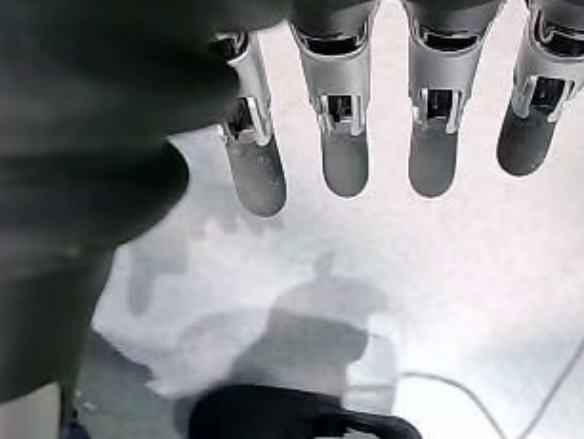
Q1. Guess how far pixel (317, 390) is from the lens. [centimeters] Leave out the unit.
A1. 52.5

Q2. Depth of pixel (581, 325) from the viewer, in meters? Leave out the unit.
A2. 0.527

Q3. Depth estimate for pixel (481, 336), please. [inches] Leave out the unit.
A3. 20.8

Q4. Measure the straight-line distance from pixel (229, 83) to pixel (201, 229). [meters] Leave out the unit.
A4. 0.507

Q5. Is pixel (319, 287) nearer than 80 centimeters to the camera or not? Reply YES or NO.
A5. YES.

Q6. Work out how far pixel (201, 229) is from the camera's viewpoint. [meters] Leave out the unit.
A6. 0.563

